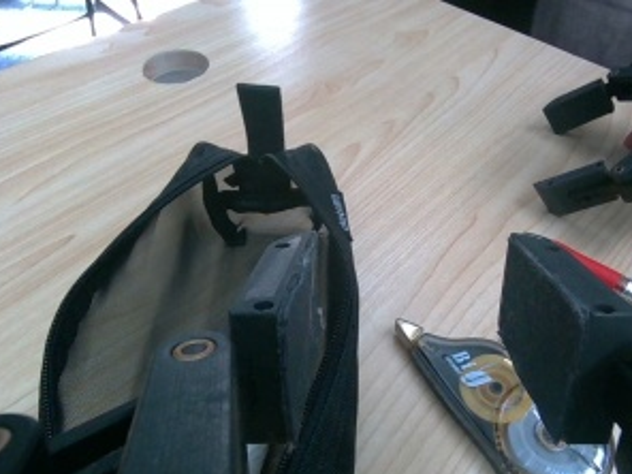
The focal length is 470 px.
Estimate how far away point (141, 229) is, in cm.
16.2
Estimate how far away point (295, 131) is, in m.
0.32
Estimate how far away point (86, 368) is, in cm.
13.4
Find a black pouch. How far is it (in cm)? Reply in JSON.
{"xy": [195, 274], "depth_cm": 24.0}
